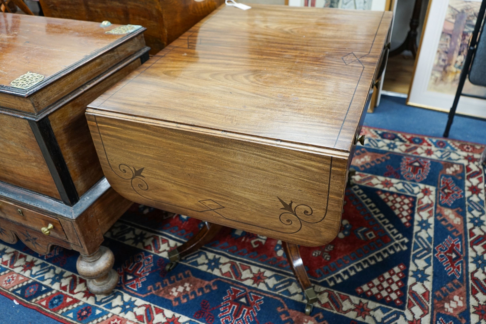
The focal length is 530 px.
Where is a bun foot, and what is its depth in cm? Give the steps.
Location: (98, 271)
Endpoints: (93, 253), (106, 294)
Apparent span = √((106 − 93)² + (294 − 253)²) = 43 px
Physical span ≈ 12.0 cm
Distance = focal length × physical span ÷ apparent span = 530 × 12.0 ÷ 43 = 147.9 cm
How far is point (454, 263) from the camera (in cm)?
157.0
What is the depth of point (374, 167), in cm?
195.7
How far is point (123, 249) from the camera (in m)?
1.678
